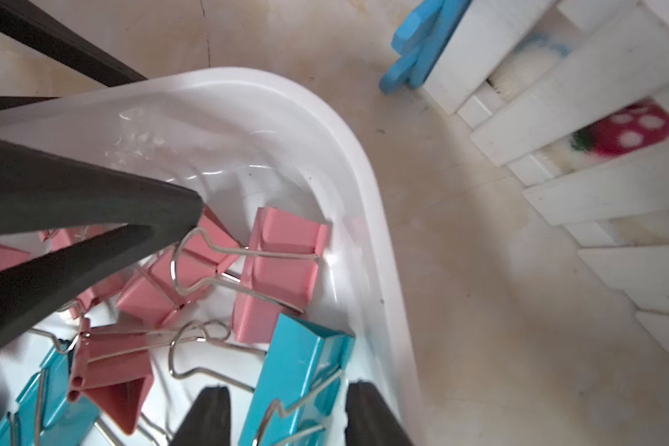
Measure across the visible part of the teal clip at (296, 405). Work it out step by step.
Physical size ~ 3.0 cm
Edge pixels: (255, 392), (329, 416)
Apparent size = sqrt((329 - 255)**2 + (416 - 392)**2) = 78 px
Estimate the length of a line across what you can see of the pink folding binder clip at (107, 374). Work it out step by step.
Physical size ~ 3.0 cm
Edge pixels: (72, 364), (151, 388)
Apparent size = sqrt((151 - 72)**2 + (388 - 364)**2) = 83 px
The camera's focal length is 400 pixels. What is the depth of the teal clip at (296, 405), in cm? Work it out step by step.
Depth = focal length * physical size / apparent size = 400 * 3.0 / 78 = 15.4 cm
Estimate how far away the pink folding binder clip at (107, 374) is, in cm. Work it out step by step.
Depth = focal length * physical size / apparent size = 400 * 3.0 / 83 = 14.5 cm
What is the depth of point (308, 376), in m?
0.144
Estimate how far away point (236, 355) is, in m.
0.176
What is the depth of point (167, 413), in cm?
17.6
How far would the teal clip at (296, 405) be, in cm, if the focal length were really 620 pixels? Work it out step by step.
Depth = focal length * physical size / apparent size = 620 * 3.0 / 78 = 23.8 cm
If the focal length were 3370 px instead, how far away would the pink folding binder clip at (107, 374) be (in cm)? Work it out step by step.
Depth = focal length * physical size / apparent size = 3370 * 3.0 / 83 = 121.8 cm
